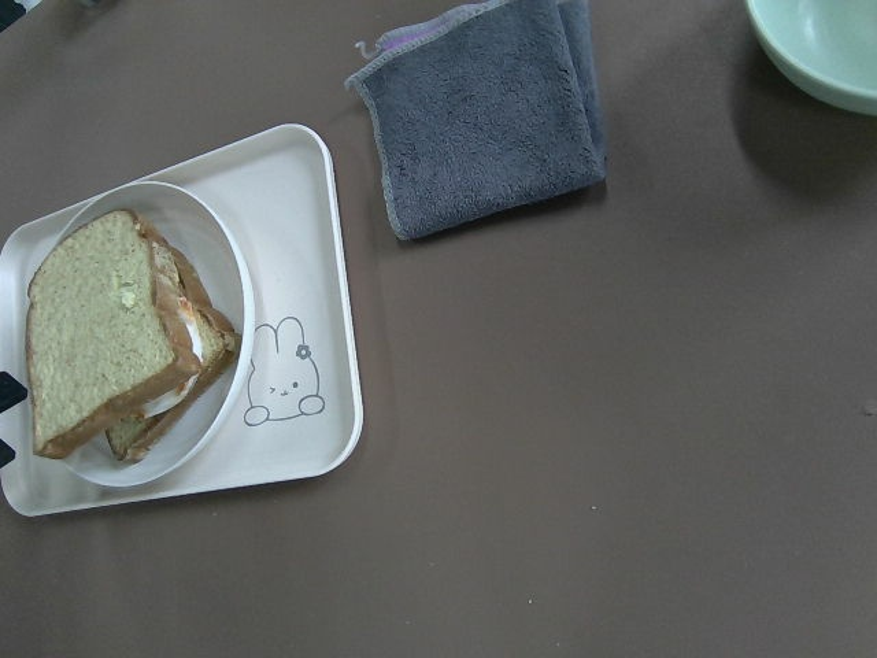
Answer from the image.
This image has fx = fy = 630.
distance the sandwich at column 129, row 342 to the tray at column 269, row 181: 0.14 m.
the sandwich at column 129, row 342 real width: 0.14 m.
